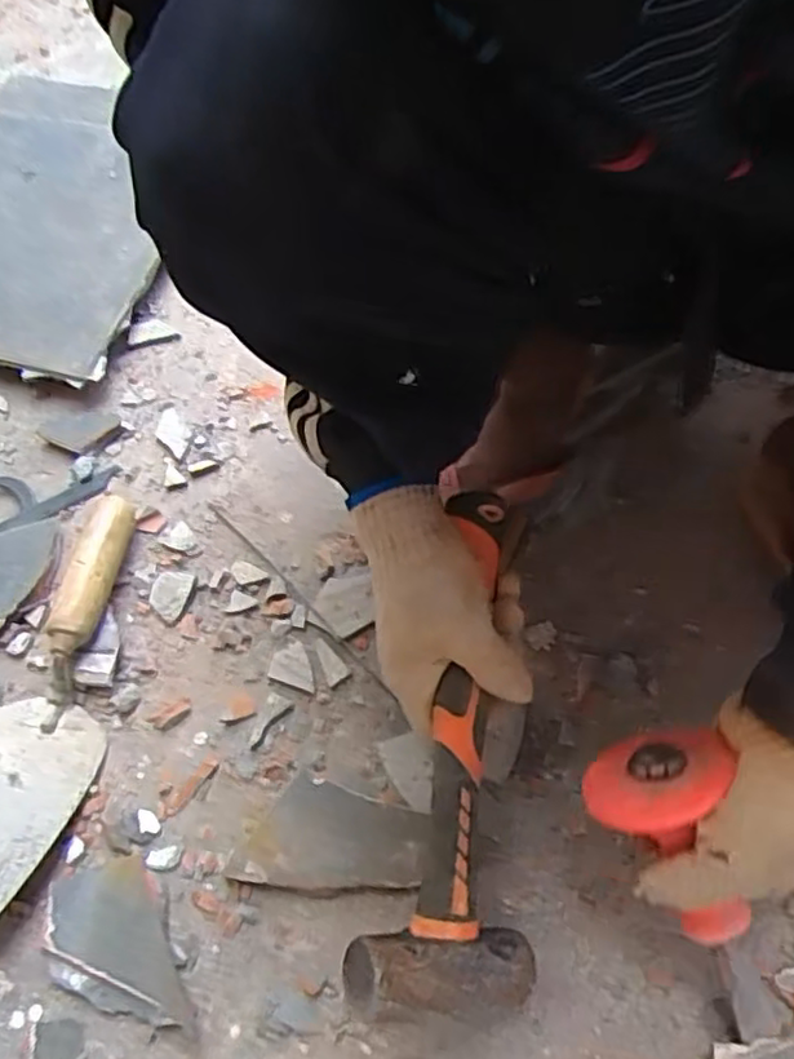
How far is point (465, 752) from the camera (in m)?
0.425
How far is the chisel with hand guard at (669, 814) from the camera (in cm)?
42.0
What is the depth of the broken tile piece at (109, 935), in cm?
50.1
